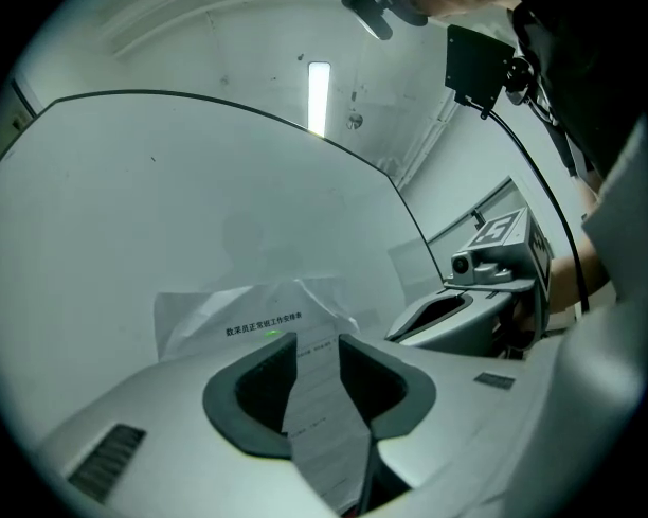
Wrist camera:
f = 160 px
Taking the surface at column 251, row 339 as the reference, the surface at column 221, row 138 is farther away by 0.07m.
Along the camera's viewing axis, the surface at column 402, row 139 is 2.35m out.
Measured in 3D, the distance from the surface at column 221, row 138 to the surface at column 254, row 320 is 0.29m.
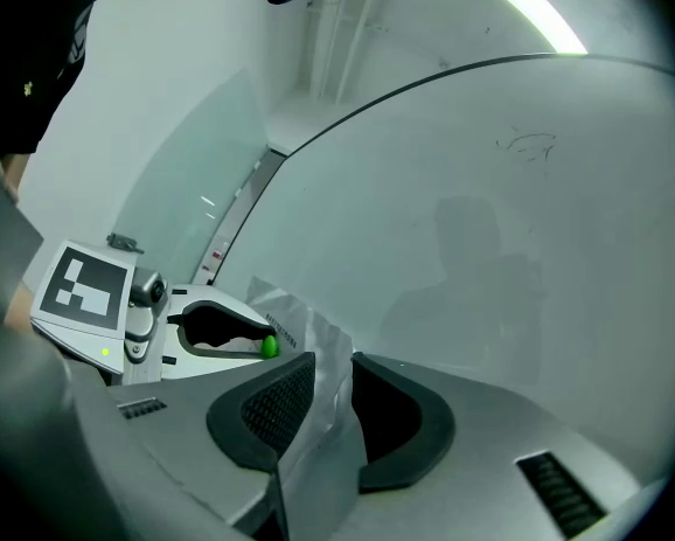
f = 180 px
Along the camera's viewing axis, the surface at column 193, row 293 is 0.14m out.
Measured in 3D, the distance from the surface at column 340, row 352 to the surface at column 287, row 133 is 2.21m.
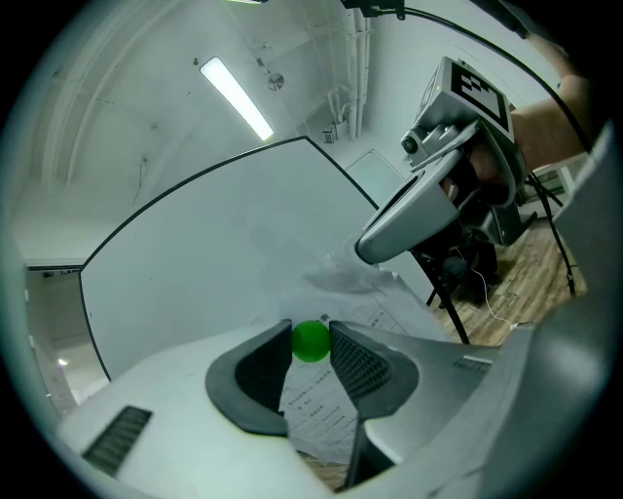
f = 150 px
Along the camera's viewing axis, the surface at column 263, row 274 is 0.37m out.
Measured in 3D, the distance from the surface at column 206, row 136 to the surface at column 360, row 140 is 2.82m.
